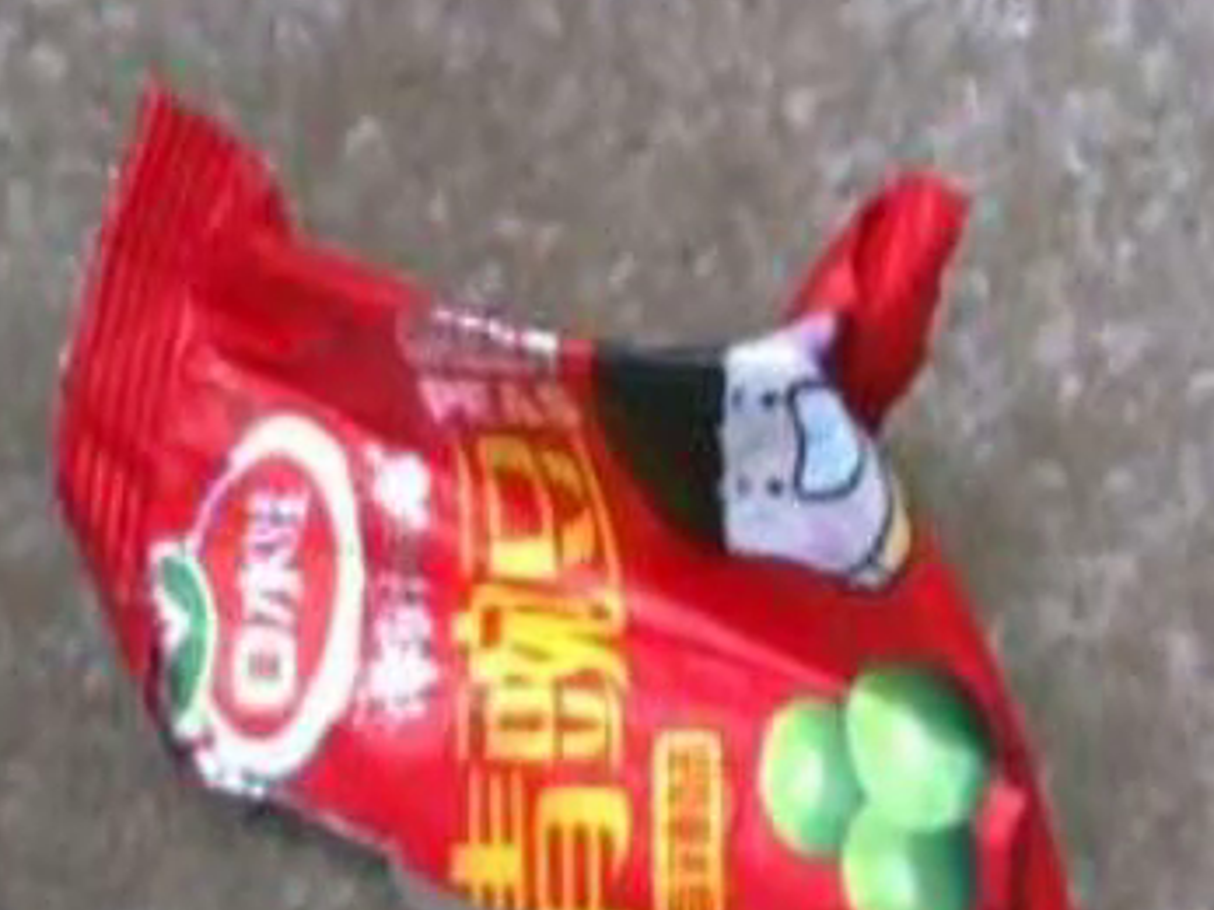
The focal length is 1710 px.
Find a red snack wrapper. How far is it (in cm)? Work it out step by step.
Location: (565, 649)
Opposite edges: (70, 532), (984, 632)
Size in the image = √((984 - 70)² + (632 - 532)²) = 919 px
Real size ≈ 6.2 cm
Depth = focal length × real size / size in the image = 1710 × 6.2 / 919 = 11.5 cm
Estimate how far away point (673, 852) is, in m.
0.112
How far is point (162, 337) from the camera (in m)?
0.122
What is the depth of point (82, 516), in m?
0.120
